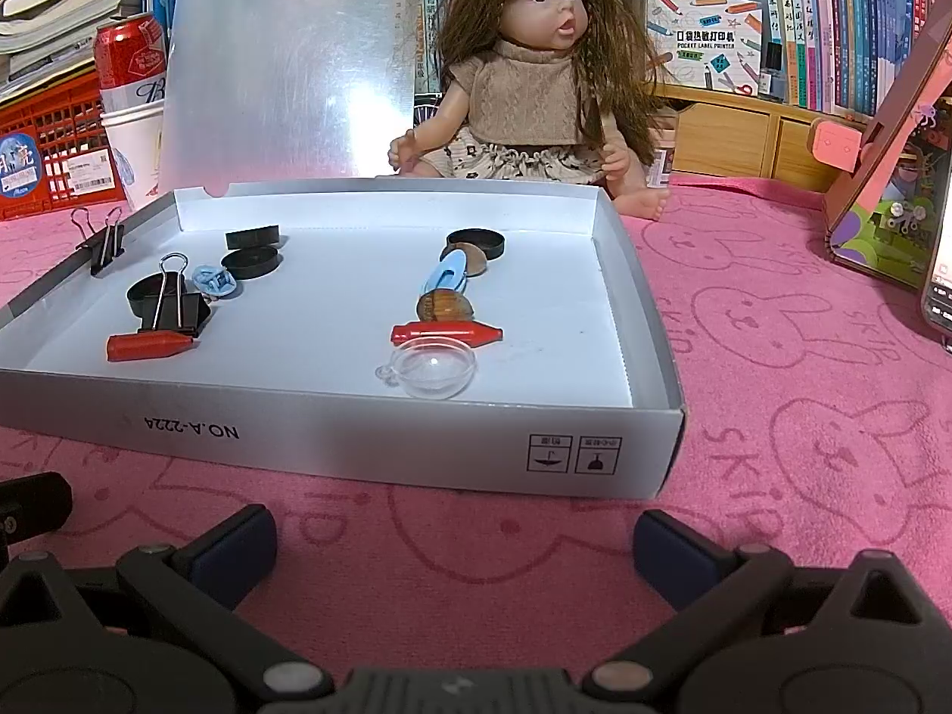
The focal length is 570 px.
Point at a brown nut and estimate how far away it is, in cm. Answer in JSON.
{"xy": [444, 307], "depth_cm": 24.0}
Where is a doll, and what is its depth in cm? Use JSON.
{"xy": [535, 95], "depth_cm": 39.1}
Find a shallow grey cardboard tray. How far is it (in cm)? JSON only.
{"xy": [331, 443], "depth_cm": 16.7}
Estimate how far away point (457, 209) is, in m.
0.345
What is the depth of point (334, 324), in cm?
25.5
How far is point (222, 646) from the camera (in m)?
0.060
